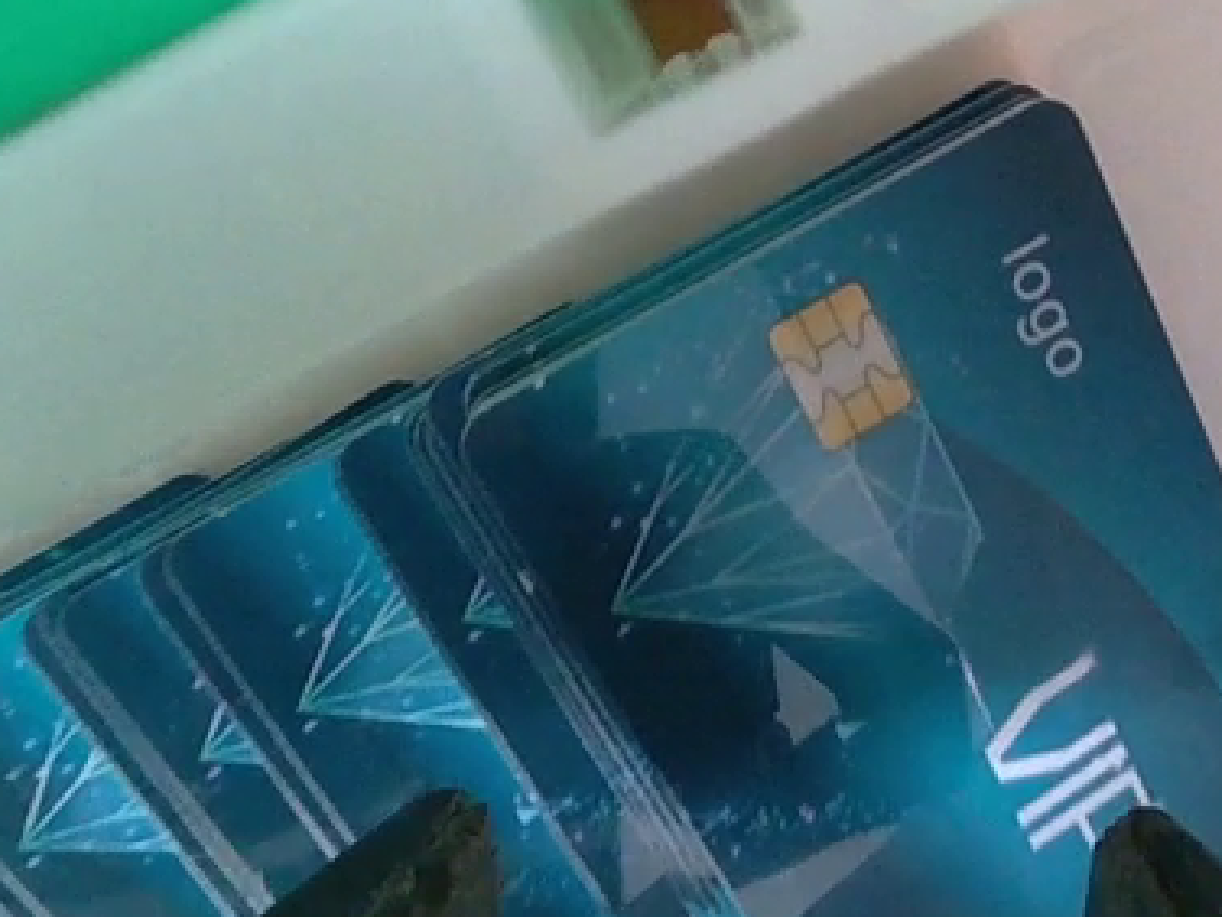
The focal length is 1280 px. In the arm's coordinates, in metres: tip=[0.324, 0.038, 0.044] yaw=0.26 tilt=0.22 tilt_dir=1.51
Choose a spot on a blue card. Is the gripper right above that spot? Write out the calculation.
Blue card: at (1038, 596)
Going straight down, the gripper lands at: (801, 796)
Offset right in the image ≈ 0.019 m
Offset up in the image ≈ 0.016 m
Image right, in the arm's axes = (cos(yaw), sin(yaw)) = (cos(0.26), sin(0.26)) = (0.966, 0.257)
Image up, in the arm's axes = (-sin(yaw), cos(yaw)) = (-0.257, 0.966)
Move = offset right × image right + offset up × image up = 0.019 × (0.966, 0.257) + 0.016 × (-0.257, 0.966) = (0.014, 0.020) m
New position = tip + move = (0.324, 0.038) + (0.014, 0.020) = (0.338, 0.058) m
Distance to move = √(0.014² + 0.020²) = 0.024 m
Lined up (within 0.02 m)? 0.024 ≥ 0.02, so no
